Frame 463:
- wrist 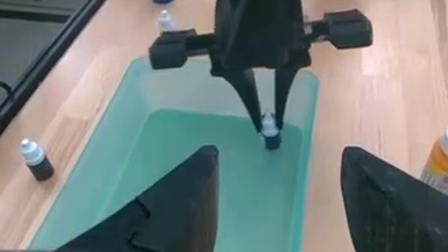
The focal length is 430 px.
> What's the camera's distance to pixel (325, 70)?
50.8 cm
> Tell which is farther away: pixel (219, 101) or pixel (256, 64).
Pixel (219, 101)
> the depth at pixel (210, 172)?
9.2 cm
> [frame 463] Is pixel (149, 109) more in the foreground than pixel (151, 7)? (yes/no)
Yes
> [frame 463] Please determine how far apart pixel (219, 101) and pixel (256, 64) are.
15.7 cm
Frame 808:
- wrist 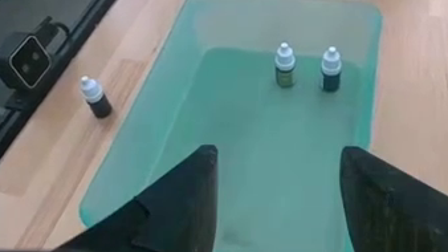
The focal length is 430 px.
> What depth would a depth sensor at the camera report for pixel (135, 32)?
50.6 cm
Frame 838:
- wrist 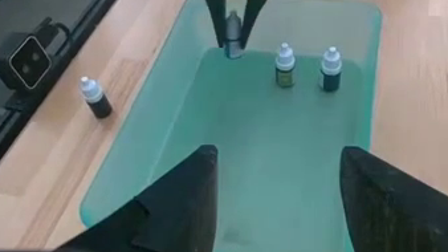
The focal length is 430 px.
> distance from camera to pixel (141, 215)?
7.2 cm
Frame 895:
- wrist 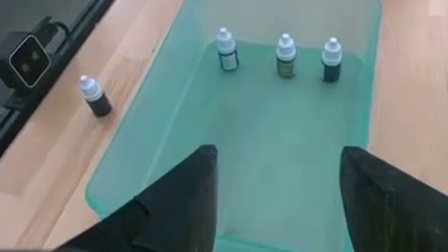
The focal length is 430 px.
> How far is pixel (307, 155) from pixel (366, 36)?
13.3 cm
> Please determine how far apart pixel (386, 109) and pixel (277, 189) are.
12.8 cm
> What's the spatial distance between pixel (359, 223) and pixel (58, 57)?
45.1 cm
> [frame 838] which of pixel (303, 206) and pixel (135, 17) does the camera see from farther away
Pixel (135, 17)
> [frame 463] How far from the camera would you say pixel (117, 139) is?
41.0 cm
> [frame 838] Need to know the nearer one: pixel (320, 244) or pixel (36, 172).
Pixel (320, 244)
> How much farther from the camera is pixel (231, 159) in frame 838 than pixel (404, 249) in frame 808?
30.6 cm
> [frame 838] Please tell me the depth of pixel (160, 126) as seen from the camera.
39.5 cm
